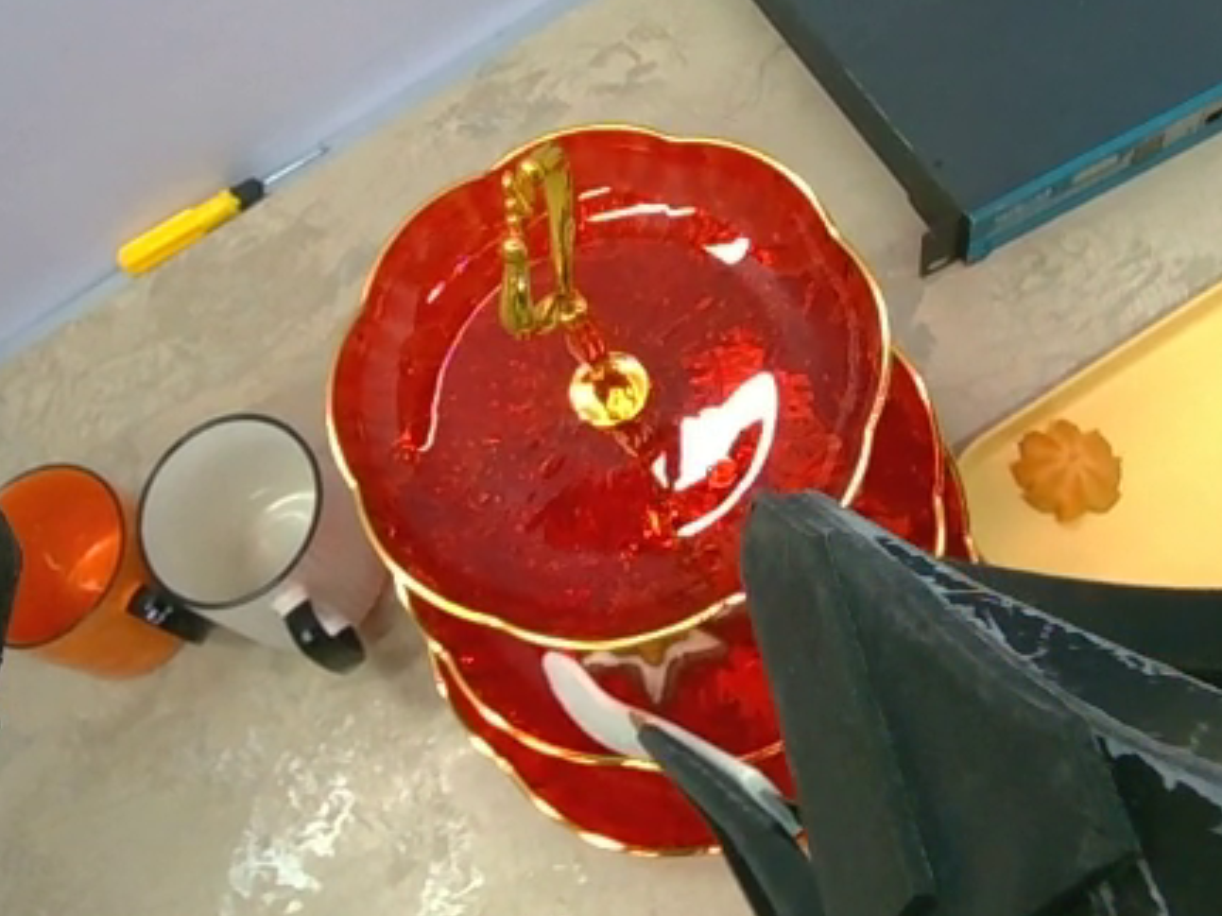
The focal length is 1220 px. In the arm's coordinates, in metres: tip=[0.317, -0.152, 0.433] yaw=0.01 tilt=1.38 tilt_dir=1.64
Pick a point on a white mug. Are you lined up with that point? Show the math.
White mug: pixel (231, 534)
Going straight down, the gripper lands at: (733, 885)
Offset right in the picture: about -0.210 m
Offset up in the picture: about 0.151 m
Picture right, in the arm's axes = (cos(yaw), sin(yaw)) = (cos(0.01), sin(0.01)) = (1.000, 0.010)
Picture up, in the arm's axes = (-sin(yaw), cos(yaw)) = (-0.010, 1.000)
Move = offset right * picture right + offset up * picture up = -0.210 * (1.000, 0.010) + 0.151 * (-0.010, 1.000) = (-0.212, 0.149) m
Goal = tip + move = (0.317, -0.152) + (-0.212, 0.149) = (0.105, -0.003) m
Distance to move = sqrt((-0.212)^2 + 0.149^2) = 0.259 m
Lined up (within 0.02 m)? 0.259 >= 0.02, so no
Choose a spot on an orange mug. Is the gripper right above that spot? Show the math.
Orange mug: pixel (97, 619)
Going straight down, the gripper lands at: (733, 885)
Offset right in the picture: about -0.259 m
Offset up in the picture: about 0.108 m
Picture right, in the arm's axes = (cos(yaw), sin(yaw)) = (cos(0.01), sin(0.01)) = (1.000, 0.010)
Picture up, in the arm's axes = (-sin(yaw), cos(yaw)) = (-0.010, 1.000)
Move = offset right * picture right + offset up * picture up = -0.259 * (1.000, 0.010) + 0.108 * (-0.010, 1.000) = (-0.260, 0.105) m
Goal = tip + move = (0.317, -0.152) + (-0.260, 0.105) = (0.057, -0.047) m
Distance to move = sqrt((-0.260)^2 + 0.105^2) = 0.280 m
Lined up (within 0.02 m)? 0.280 >= 0.02, so no
